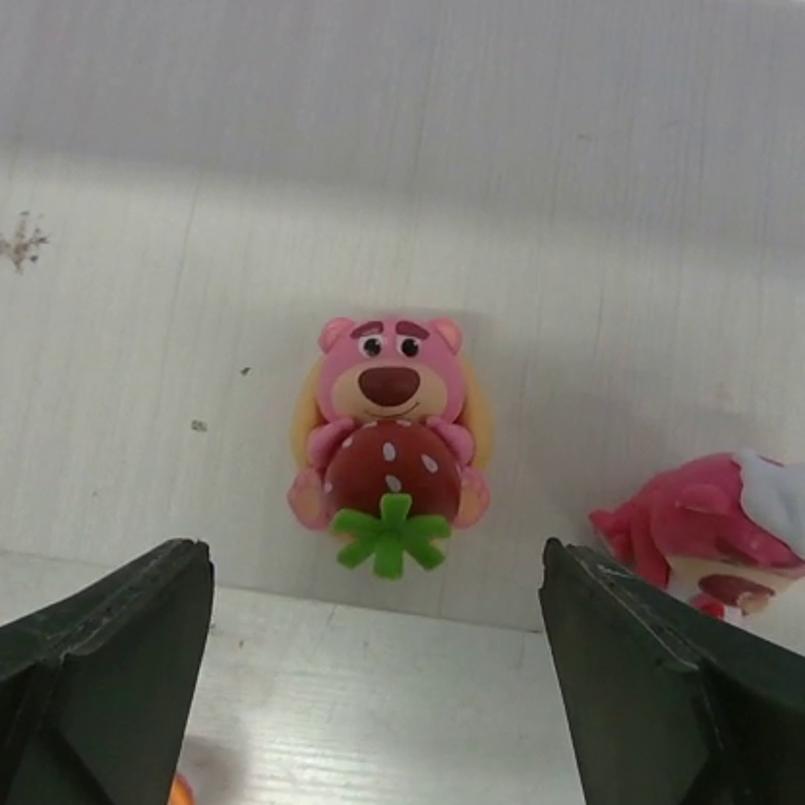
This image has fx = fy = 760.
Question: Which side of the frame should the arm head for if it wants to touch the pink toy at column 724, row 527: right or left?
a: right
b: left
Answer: a: right

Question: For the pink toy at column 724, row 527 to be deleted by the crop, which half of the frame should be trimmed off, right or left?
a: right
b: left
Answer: a: right

